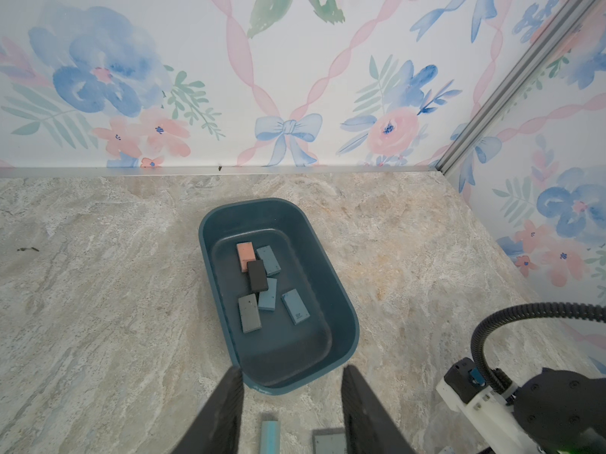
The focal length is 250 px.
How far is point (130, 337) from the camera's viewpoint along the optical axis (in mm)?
299

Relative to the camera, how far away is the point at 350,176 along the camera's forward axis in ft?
2.001

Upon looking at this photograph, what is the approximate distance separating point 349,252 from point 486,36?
1.581 ft

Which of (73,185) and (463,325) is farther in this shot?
(463,325)

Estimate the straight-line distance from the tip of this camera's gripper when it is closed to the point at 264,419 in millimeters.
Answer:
258

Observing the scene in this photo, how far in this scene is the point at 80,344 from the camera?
28.1 cm

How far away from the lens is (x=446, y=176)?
2.579 ft

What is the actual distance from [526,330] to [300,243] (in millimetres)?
450

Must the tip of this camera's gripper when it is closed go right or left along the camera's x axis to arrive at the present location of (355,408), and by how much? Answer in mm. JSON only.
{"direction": "right", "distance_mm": 19}

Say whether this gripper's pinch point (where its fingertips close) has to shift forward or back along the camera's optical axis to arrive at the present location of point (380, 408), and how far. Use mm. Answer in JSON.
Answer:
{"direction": "back", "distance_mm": 22}

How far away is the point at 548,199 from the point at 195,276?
2.417 feet

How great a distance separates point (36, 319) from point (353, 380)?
0.385 m

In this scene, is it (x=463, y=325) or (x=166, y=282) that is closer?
(x=166, y=282)

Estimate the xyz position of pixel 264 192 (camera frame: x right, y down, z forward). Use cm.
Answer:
(-7.7, -6.3, 50.0)

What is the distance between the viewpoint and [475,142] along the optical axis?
27.85 inches

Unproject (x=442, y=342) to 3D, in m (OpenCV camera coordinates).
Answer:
(0.225, 0.177, 0.420)

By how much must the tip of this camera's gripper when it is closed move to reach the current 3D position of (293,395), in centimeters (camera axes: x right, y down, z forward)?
(-0.9, 14.5, 22.1)

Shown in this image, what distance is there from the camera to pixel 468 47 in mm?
523

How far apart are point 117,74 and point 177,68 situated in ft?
0.272

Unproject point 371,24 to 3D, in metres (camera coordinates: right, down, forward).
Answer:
(0.112, -0.313, 0.429)

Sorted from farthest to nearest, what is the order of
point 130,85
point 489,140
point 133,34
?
1. point 489,140
2. point 130,85
3. point 133,34

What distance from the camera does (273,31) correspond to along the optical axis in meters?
0.389

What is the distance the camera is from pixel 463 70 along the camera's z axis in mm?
562

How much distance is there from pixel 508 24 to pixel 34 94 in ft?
2.666

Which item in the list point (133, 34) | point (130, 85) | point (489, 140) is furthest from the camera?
point (489, 140)

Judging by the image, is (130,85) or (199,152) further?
(199,152)

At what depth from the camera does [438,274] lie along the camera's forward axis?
50.7 cm
